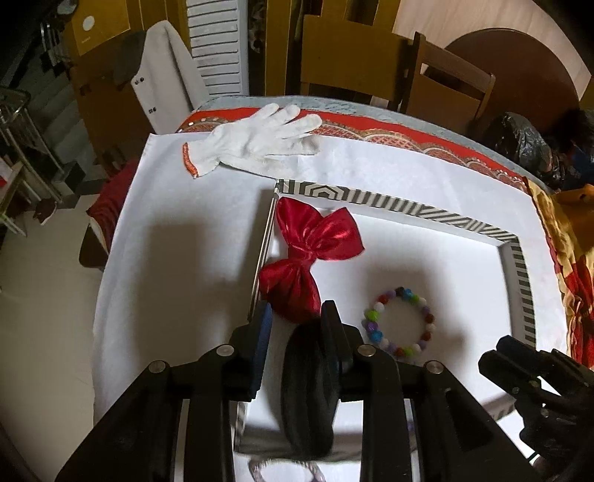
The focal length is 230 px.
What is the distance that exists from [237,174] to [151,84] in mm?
617

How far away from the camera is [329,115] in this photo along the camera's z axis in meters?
0.320

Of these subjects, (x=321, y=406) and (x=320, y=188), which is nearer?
(x=321, y=406)

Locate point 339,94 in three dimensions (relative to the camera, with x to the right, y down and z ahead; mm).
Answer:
(160, -586, 712)

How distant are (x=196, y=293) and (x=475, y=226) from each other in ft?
1.015

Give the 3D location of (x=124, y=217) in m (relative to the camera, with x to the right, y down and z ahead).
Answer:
(-0.211, -0.038, 0.219)

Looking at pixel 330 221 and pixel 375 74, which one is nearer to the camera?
pixel 330 221

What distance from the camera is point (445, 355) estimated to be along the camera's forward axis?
0.568ft

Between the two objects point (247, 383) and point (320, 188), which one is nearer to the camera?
point (247, 383)

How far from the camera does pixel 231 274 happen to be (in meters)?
0.197

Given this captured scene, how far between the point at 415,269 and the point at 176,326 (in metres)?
0.233

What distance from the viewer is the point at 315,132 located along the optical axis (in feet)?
0.964

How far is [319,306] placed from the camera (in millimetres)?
176

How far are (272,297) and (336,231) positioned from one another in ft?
0.257

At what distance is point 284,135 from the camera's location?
0.899ft

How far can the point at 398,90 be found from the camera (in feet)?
1.954

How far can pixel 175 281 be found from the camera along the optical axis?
18.9 cm

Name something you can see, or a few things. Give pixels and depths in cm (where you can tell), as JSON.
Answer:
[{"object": "multicoloured bead bracelet", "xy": [402, 322]}, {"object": "red patterned cloth", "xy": [409, 136], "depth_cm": 32.2}, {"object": "white glove", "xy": [255, 144], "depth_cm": 26.0}, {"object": "red satin bow", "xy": [311, 244], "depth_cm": 19.1}]
